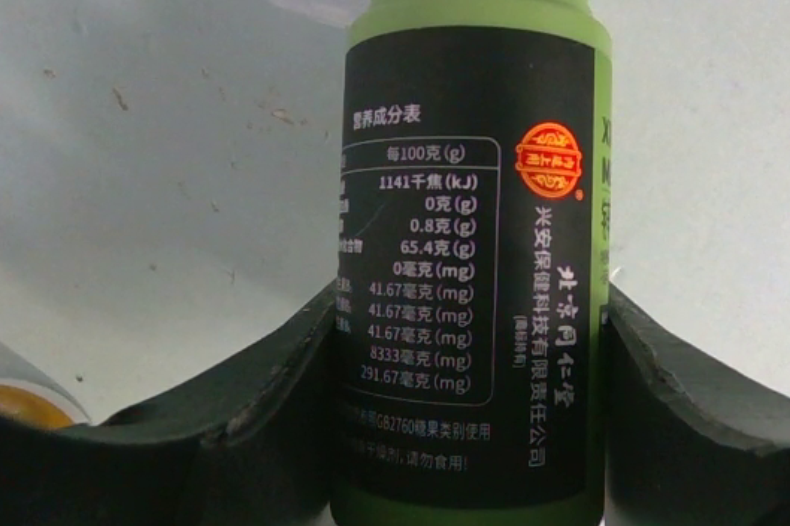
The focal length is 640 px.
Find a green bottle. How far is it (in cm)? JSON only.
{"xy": [478, 66], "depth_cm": 9.8}
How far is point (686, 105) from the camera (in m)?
0.171
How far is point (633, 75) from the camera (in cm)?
16.8
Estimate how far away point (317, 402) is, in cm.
10.1
